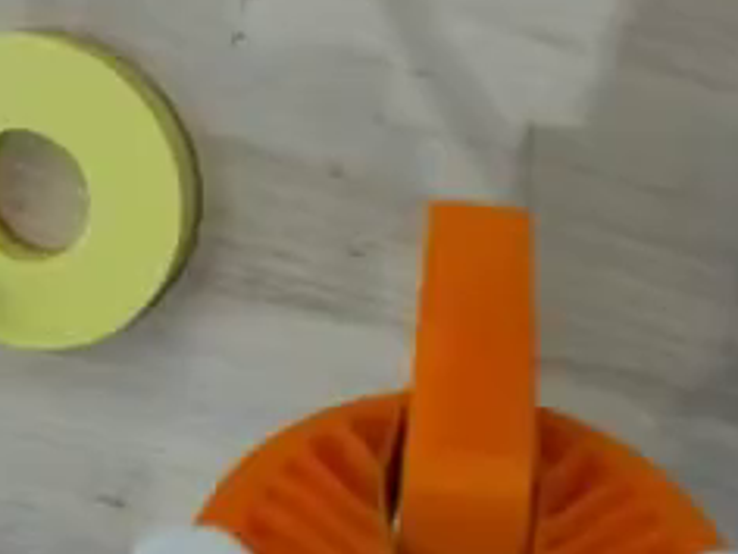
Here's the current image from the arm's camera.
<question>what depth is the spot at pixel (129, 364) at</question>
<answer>34.9 cm</answer>
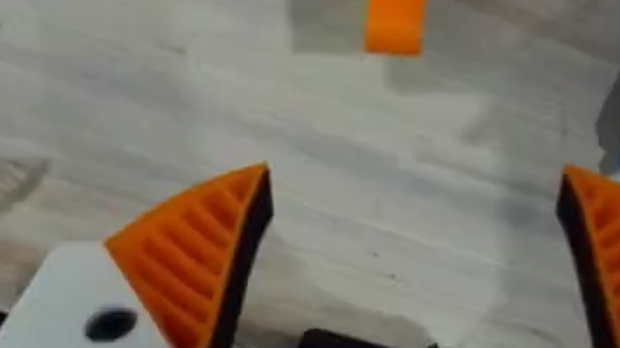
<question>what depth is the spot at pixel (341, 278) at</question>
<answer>41.2 cm</answer>
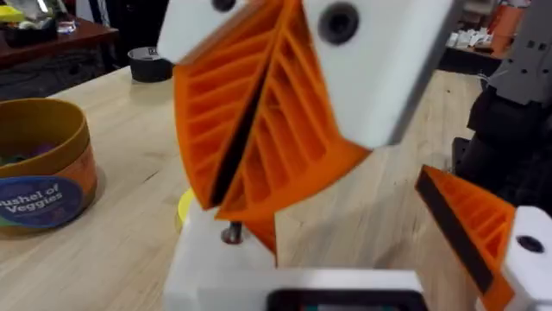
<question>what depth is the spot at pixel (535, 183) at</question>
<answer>38.5 cm</answer>
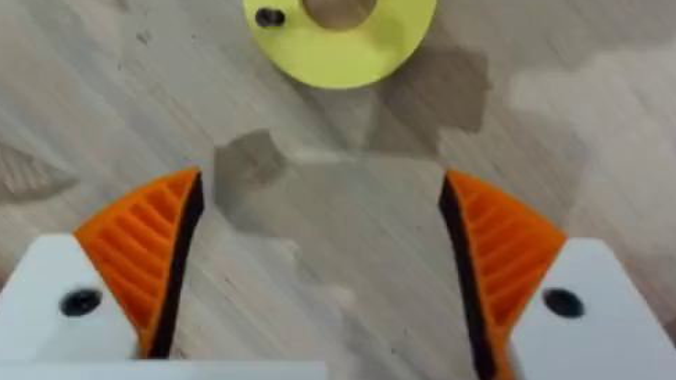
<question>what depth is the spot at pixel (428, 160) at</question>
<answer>26.6 cm</answer>
